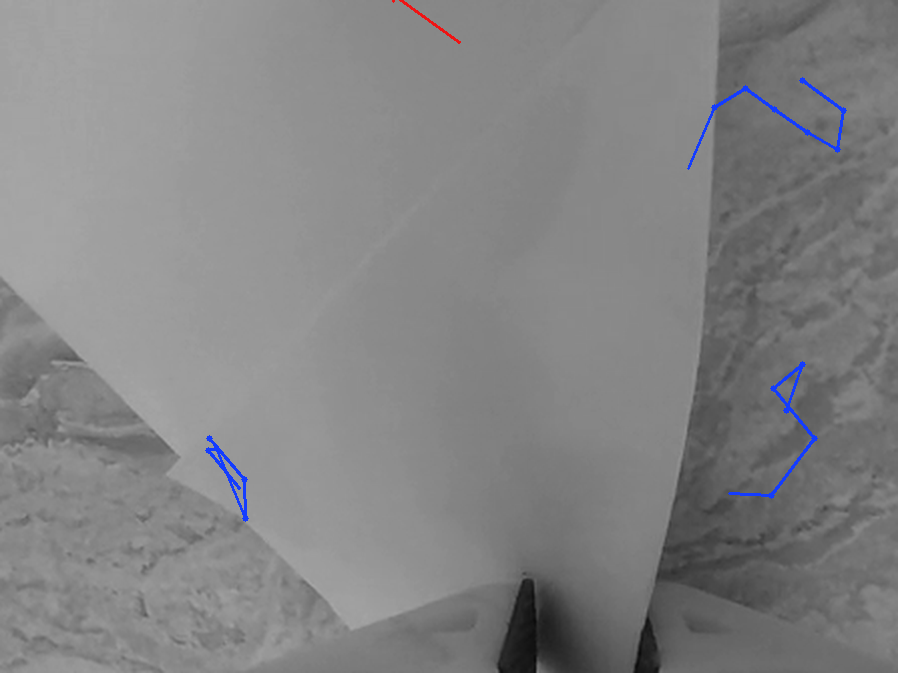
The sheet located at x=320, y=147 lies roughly 0.065 metres from the fingertips.
